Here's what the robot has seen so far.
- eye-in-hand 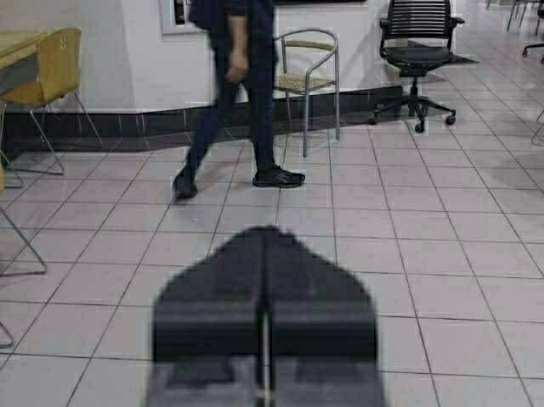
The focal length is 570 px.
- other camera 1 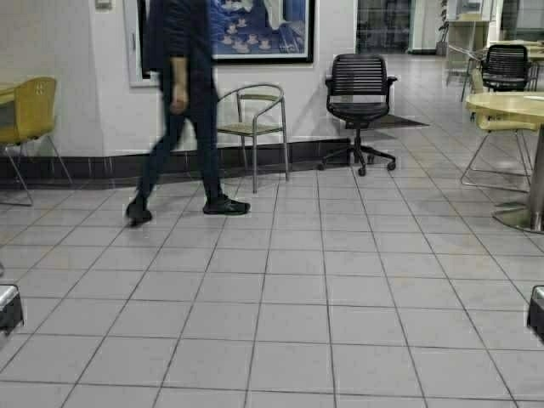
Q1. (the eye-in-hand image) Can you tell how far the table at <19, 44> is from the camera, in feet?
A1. 9.6

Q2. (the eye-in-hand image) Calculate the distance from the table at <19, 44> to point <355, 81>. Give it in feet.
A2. 6.6

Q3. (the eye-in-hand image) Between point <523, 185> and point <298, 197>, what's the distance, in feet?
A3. 3.7

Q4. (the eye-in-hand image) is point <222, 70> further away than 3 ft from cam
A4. Yep.

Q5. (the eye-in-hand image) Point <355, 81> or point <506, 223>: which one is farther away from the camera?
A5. point <355, 81>

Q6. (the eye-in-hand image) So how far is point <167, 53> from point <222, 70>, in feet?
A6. 3.3

